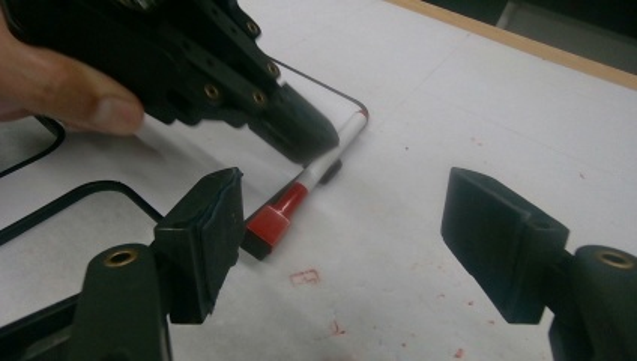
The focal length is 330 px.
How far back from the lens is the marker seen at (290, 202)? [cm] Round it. 17 centimetres
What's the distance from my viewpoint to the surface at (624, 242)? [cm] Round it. 19 centimetres
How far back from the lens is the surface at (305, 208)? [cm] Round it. 19 centimetres
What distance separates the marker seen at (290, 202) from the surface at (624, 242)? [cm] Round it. 20 centimetres
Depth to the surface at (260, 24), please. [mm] 329 millimetres
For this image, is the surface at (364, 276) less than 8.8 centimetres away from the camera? no
